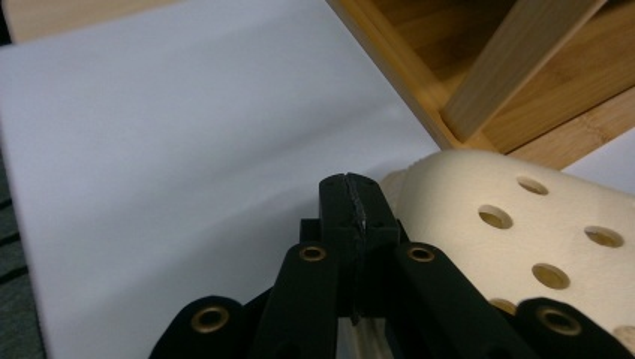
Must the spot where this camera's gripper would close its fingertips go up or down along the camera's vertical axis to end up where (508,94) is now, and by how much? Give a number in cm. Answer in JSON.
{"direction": "up", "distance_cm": 4.2}

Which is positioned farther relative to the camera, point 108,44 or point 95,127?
point 108,44

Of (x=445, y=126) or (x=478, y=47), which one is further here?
(x=478, y=47)

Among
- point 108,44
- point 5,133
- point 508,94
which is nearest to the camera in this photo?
point 508,94

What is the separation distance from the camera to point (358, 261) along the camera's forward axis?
7.9 centimetres

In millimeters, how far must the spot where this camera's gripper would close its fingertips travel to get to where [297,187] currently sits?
51

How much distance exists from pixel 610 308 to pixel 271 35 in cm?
19.6

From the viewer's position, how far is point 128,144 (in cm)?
16.4

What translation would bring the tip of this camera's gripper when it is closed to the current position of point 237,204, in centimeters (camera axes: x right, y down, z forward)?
(-4.8, 0.4, 4.2)

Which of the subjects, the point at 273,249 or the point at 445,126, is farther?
the point at 445,126

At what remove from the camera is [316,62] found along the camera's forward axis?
0.632 ft

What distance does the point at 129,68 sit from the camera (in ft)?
0.599

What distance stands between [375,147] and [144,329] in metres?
0.135

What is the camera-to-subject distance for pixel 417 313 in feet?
0.197

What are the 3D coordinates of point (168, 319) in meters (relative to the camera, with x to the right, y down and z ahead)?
(-0.062, 0.058, 0.135)

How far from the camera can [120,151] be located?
0.162 metres

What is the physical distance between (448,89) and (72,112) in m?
0.206

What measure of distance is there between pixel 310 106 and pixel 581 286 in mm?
140

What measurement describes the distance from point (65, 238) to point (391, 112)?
17.1 centimetres

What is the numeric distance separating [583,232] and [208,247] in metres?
0.139

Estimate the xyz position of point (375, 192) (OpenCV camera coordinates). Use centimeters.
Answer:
(1.6, 0.4, 9.3)

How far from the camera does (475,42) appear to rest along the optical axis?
0.204m

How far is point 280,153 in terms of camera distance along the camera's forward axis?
0.168m

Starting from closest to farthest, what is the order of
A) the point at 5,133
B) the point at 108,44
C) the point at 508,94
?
the point at 508,94 < the point at 5,133 < the point at 108,44

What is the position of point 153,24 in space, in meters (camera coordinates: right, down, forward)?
(-0.100, -0.095, 0.196)

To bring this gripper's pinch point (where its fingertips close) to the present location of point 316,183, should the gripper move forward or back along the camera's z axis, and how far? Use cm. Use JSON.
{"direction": "forward", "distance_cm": 4.9}

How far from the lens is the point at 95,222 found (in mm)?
148
